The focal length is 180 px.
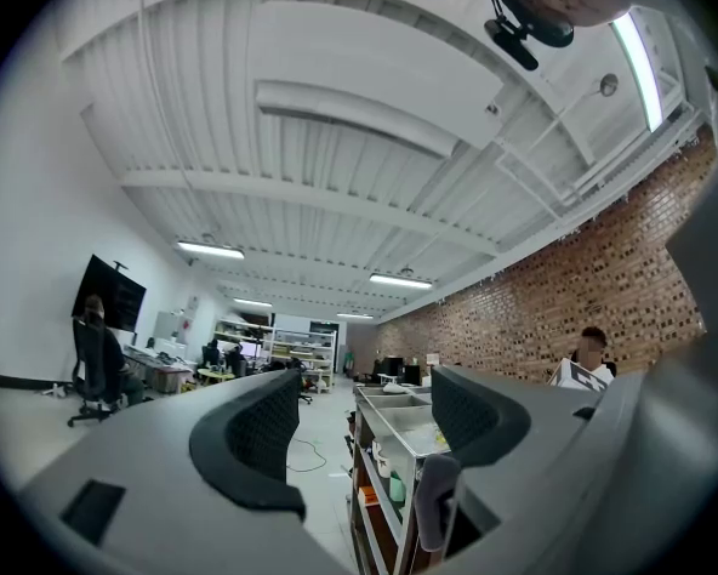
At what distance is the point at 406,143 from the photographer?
41.85 inches

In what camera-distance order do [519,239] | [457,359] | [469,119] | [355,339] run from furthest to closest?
[355,339]
[457,359]
[519,239]
[469,119]

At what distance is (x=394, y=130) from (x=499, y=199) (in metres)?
1.66

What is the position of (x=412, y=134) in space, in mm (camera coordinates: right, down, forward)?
(365, -1048, 976)

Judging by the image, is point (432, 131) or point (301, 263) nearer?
point (432, 131)

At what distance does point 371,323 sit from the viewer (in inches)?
225.54

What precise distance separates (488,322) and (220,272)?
19.417 ft

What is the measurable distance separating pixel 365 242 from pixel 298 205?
3.769 ft

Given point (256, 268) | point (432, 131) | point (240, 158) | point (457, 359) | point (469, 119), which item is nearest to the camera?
point (469, 119)

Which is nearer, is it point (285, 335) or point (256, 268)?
point (256, 268)

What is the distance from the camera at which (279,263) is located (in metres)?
3.54

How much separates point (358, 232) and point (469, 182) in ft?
5.24

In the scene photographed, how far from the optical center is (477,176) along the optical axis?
1.52 metres

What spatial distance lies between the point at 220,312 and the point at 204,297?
835mm

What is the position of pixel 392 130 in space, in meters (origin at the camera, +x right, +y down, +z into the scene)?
(0.218, -1.050, 0.962)

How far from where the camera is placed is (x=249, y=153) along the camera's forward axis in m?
1.40

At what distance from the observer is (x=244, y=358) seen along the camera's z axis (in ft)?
12.88

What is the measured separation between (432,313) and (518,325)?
207.6 centimetres

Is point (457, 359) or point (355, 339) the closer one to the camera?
point (457, 359)

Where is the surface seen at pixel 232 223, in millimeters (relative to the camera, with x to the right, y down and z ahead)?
(-1980, -967, 2418)

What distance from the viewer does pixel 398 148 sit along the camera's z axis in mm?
1372

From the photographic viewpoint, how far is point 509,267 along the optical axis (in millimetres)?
2256

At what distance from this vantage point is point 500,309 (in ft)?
7.71
